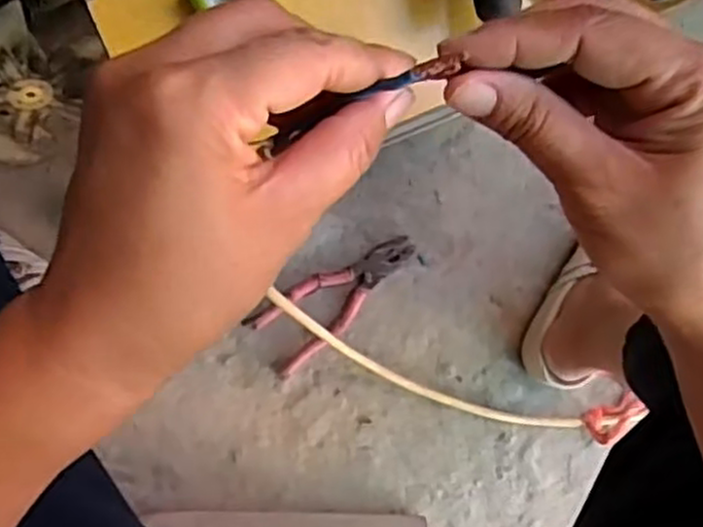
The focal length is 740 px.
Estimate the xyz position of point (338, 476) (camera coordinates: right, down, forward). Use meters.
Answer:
(-0.013, 0.224, 0.779)

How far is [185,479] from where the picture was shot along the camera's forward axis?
0.76m

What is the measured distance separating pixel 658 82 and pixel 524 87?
0.129 ft

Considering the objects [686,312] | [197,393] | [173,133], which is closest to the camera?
[173,133]

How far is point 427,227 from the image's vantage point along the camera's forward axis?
2.622ft

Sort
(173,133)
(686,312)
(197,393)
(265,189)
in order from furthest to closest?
(197,393) > (686,312) > (265,189) > (173,133)

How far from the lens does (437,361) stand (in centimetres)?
80.1

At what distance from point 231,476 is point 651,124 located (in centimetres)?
63.2

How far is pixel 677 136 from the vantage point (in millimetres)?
225

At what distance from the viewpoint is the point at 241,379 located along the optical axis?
0.77 m

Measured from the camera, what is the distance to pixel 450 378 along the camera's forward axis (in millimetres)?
802

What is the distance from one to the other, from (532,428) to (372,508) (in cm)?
19.1

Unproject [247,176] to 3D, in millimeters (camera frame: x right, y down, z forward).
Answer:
(-30, -25, 215)

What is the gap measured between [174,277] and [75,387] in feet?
0.14

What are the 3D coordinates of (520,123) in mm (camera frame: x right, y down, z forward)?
(54, -45, 237)

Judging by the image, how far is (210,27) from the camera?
8.55 inches

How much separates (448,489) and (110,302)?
65.4cm

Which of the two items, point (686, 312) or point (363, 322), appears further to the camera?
point (363, 322)

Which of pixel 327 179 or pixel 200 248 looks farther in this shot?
pixel 327 179

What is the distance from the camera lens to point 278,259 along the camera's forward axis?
0.23m

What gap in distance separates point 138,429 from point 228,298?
0.60 m

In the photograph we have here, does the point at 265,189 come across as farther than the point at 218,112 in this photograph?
Yes

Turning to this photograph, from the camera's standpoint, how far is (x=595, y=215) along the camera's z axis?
235 millimetres
